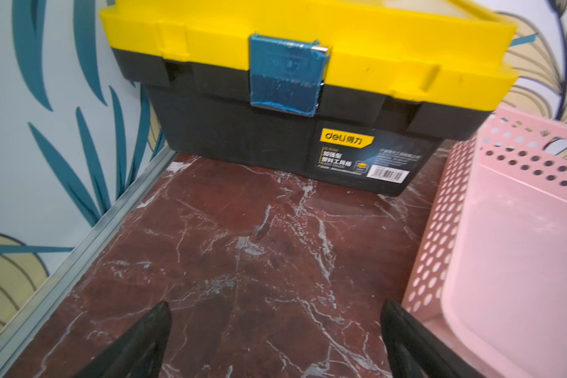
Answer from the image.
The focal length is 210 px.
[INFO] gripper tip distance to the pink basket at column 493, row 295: 248 mm
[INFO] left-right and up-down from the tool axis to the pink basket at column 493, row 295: right: 215 mm; down: 95 mm
